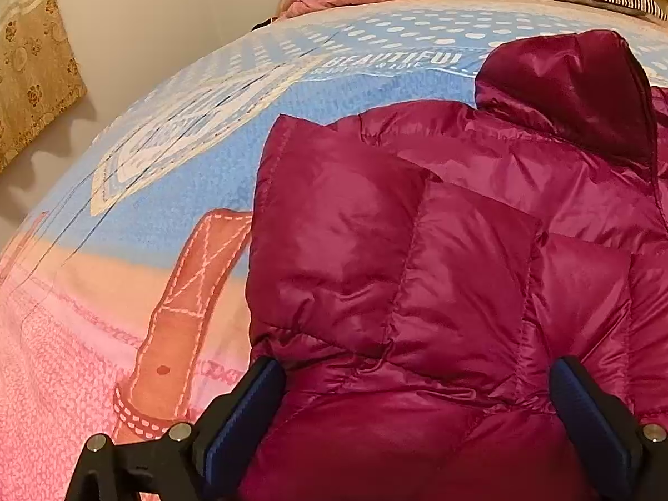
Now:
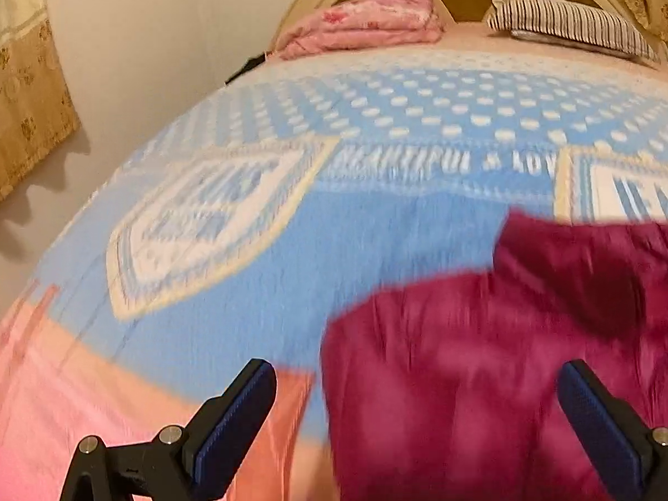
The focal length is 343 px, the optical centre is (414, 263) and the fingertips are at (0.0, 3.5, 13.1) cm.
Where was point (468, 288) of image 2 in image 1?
[442, 111]
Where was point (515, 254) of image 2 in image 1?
[497, 85]
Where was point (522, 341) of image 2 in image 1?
[505, 147]
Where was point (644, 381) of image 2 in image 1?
out of view
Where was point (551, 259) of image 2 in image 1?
[534, 67]
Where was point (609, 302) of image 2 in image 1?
[609, 106]
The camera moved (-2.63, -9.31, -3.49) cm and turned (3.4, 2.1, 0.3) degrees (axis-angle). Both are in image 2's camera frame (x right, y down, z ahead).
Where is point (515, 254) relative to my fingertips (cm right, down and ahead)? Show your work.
Same point in image 1: (497, 85)
Lens distortion: too large to triangulate
Depth by eye ≈ 22.6 cm
Right of the camera = (x - centre x) · depth / focal length = (515 - 414) · 22.6 / 343 = 6.7 cm
Down from the camera = (y - centre y) · depth / focal length = (254 - 263) · 22.6 / 343 = -0.6 cm
From the fingertips = (right, down, depth) - fingertips = (6.7, -0.6, 22.6) - (0.0, 3.5, 13.1) = (6.7, -4.1, 9.5) cm
Is that point where the fingertips would close? no
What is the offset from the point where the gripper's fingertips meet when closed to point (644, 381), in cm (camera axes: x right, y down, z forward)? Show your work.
Same point in image 1: out of view, so can't triangulate
Depth by eye ≈ 17.9 cm
Right of the camera ≈ 15.2 cm
Down from the camera ≈ 7.8 cm
From the fingertips = (right, down, depth) - fingertips = (15.2, 7.8, 17.9) - (0.0, 3.5, 13.1) = (15.2, 4.3, 4.8) cm
Is that point where the fingertips would close? no
